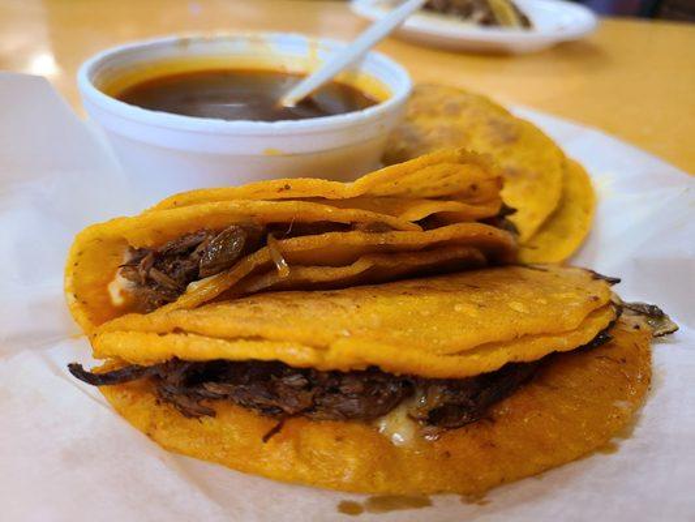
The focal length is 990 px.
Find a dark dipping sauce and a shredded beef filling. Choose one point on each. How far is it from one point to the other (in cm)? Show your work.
Dark dipping sauce: at (240, 95), depth ≈ 32.3 cm
Shredded beef filling: at (322, 388), depth ≈ 24.0 cm
Difference across the image ≈ 8.9 cm
Depth difference = 32.3 - 24.0 = 8.3 cm
Straight-line distance = √(difference across the image² + depth difference²) = √(8.9² + 8.3²) = 12.2 cm
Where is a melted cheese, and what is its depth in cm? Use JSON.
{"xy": [399, 426], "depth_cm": 24.5}
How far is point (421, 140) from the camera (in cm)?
35.6
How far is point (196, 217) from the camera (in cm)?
24.5
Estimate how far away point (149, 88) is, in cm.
32.4
